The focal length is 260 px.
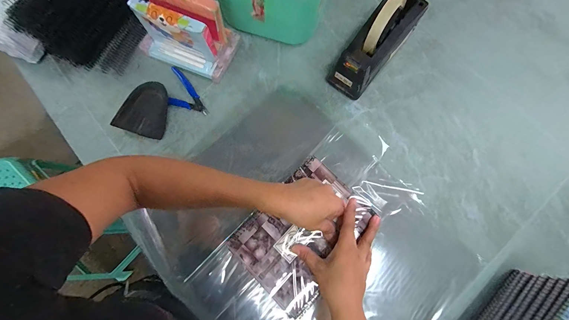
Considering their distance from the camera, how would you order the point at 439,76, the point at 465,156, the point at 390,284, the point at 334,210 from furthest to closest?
the point at 439,76 > the point at 465,156 > the point at 390,284 > the point at 334,210

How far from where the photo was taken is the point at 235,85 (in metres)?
0.55

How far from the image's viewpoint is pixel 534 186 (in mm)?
488

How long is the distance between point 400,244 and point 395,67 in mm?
360

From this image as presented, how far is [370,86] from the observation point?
0.54 meters

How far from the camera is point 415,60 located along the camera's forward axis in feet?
1.85

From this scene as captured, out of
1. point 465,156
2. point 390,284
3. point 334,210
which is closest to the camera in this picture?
point 334,210

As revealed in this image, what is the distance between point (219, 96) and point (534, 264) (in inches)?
25.74

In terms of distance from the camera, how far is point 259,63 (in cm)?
56.7

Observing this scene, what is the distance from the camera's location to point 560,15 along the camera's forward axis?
1.947 ft

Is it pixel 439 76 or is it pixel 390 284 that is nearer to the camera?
pixel 390 284

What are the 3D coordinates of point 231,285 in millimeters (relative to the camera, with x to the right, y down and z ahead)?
(-90, 216, 447)

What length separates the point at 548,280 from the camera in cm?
37.9

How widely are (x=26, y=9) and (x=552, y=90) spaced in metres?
1.05

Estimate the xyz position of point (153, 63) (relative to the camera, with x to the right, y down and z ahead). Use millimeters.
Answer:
(-286, -211, 570)

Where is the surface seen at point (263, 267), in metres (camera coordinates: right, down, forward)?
(-0.032, 0.163, 0.396)

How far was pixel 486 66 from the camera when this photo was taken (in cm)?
55.8

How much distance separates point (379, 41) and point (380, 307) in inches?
18.52

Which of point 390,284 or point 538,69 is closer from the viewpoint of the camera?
point 390,284

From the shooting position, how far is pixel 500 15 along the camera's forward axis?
1.979 ft

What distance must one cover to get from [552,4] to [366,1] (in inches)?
16.82

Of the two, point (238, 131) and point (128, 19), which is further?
point (128, 19)

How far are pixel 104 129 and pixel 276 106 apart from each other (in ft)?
1.16
